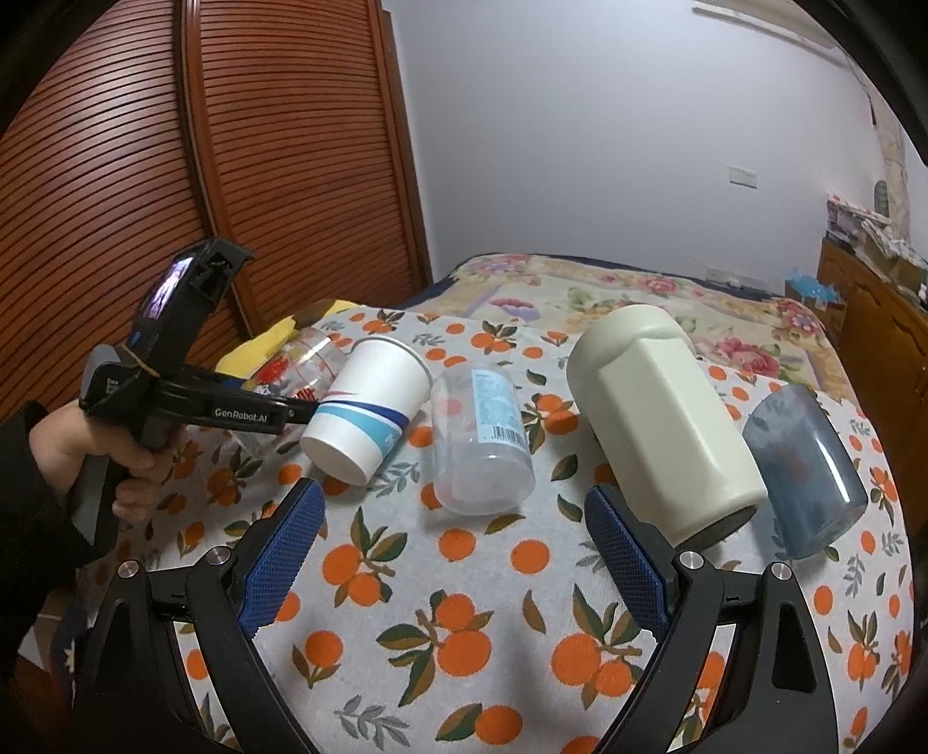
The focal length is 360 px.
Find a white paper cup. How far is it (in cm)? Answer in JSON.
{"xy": [381, 388], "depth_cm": 21.7}
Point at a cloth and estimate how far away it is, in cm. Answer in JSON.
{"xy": [423, 629], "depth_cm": 14.5}
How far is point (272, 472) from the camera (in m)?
0.237
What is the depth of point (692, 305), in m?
0.905
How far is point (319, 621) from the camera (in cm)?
14.8
